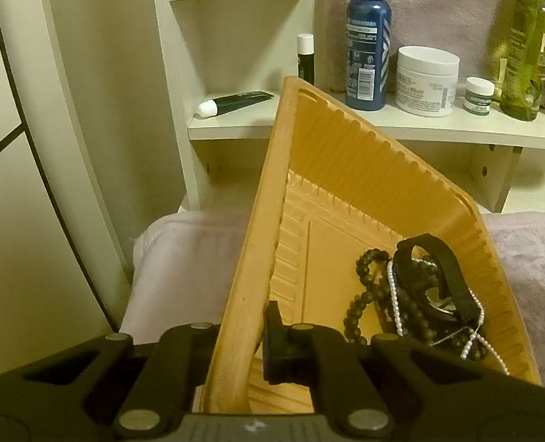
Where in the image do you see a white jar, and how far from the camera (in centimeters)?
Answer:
(427, 78), 31.7 cm
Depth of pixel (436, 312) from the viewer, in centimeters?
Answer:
23.9
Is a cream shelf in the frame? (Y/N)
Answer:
Y
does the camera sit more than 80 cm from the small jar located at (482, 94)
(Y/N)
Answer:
N
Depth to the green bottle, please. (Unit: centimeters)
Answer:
29.4
